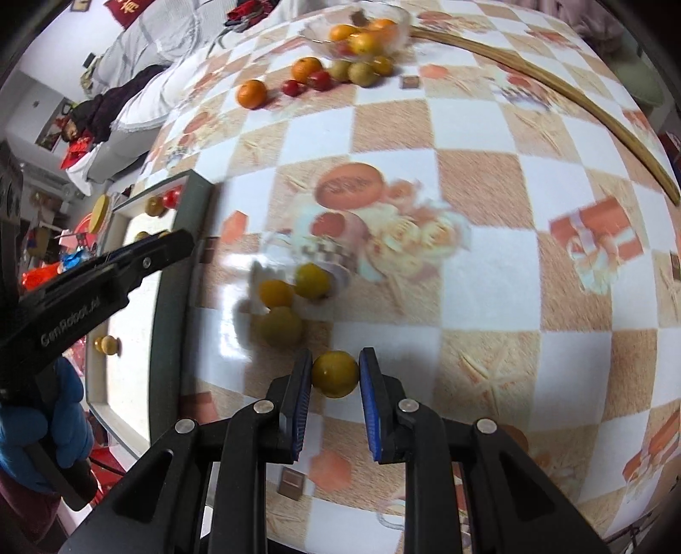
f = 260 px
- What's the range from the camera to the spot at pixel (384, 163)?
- About 17.3cm
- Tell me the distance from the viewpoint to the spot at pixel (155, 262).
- About 12.2cm
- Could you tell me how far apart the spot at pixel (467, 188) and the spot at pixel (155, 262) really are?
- About 19.9cm
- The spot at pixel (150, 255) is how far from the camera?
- About 11.7cm
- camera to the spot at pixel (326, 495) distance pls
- About 13.9cm
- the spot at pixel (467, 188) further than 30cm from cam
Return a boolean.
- False
